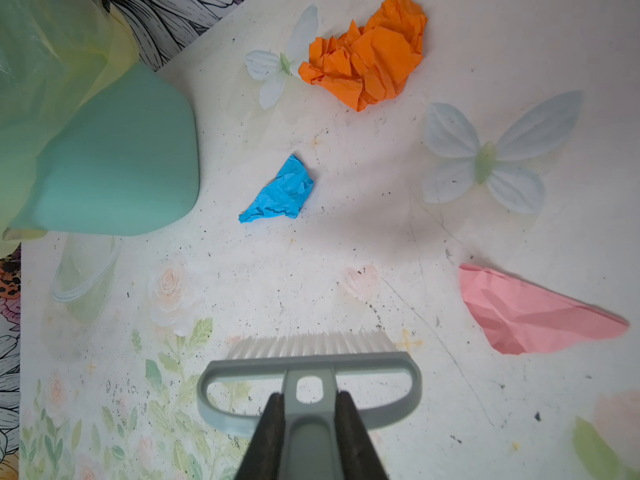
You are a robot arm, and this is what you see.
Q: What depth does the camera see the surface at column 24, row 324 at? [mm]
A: 576
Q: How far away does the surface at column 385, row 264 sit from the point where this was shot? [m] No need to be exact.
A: 0.25
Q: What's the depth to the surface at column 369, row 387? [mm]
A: 244
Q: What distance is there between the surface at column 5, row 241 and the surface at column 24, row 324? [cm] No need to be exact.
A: 52
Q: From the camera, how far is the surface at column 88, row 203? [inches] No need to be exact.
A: 10
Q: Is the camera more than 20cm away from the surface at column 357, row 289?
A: Yes.
